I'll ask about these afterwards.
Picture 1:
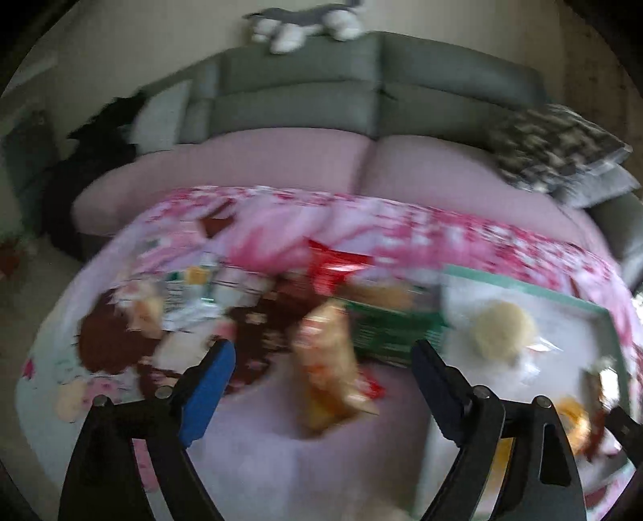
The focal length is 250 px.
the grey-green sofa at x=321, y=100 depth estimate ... 77.6 cm.
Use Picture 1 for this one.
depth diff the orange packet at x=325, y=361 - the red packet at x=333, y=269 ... -5.3 cm.
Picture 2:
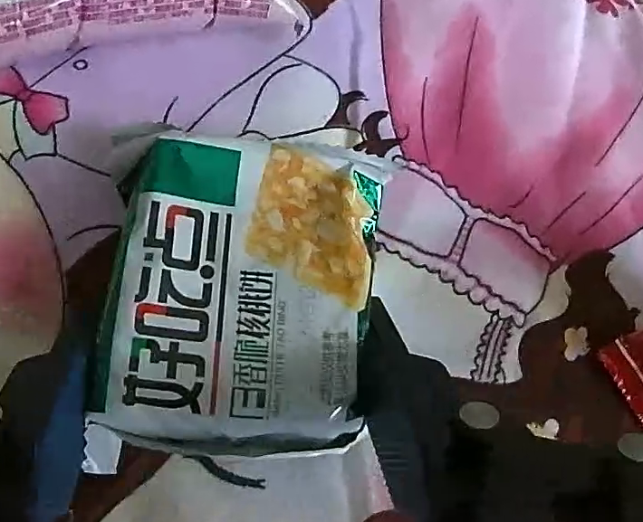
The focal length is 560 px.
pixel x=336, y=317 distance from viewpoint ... 10.7 cm.
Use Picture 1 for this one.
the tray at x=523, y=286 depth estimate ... 20.4 cm.
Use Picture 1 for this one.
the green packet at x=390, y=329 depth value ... 18.0 cm.
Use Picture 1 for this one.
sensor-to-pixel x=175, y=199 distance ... 41.6 cm.
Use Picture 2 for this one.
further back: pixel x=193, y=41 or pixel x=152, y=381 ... Pixel x=193, y=41.
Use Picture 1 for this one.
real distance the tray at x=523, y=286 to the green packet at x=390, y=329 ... 17.3 cm.
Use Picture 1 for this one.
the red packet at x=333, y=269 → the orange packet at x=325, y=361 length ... 8.1 cm.
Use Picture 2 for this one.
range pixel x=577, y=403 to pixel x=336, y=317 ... 8.2 cm.
